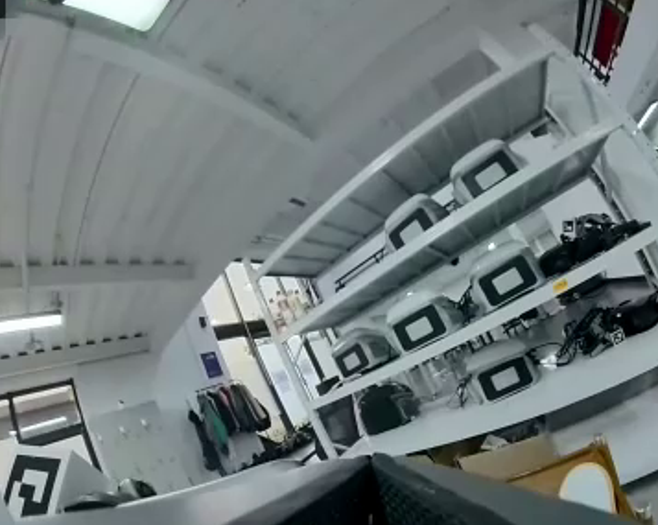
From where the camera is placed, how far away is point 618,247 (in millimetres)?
683

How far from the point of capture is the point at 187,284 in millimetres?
3230

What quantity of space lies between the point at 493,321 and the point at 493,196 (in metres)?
0.485

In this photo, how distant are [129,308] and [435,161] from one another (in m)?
3.668

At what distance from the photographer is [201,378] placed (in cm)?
420.9

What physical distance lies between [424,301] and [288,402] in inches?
204.32

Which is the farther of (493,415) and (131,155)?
(131,155)

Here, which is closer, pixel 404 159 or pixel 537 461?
pixel 537 461

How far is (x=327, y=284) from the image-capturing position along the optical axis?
2.211 meters

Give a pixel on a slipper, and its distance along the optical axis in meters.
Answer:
(588, 483), 0.269 meters

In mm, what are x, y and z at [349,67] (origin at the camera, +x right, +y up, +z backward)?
(105, 1407, -1888)

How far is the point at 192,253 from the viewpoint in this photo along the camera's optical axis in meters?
2.953

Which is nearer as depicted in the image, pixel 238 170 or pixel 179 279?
pixel 238 170

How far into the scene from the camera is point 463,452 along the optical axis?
1.062 m

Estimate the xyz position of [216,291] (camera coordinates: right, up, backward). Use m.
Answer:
(-2.384, -0.563, -5.835)

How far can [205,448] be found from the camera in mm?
3361

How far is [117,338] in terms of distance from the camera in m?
3.622

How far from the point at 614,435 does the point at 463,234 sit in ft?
4.204
